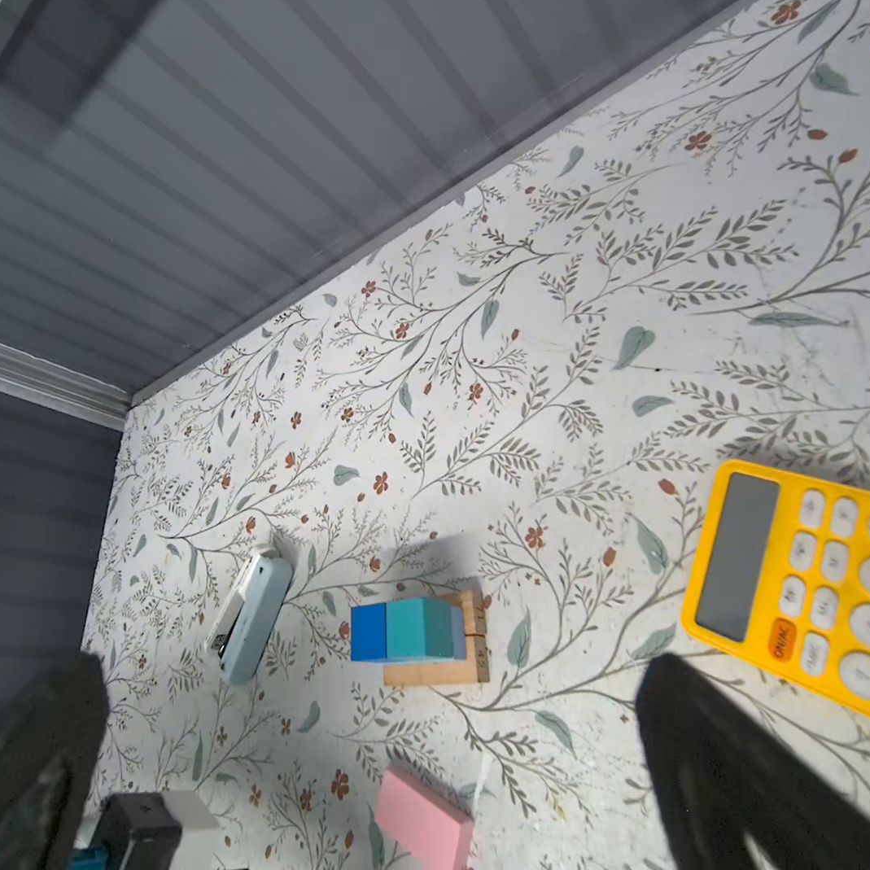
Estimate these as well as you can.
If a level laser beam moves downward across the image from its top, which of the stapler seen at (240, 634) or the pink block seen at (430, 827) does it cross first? The stapler
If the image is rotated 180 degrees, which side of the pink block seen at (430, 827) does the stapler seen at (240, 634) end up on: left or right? Right
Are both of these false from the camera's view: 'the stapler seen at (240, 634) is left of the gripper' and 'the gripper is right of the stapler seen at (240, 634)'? No
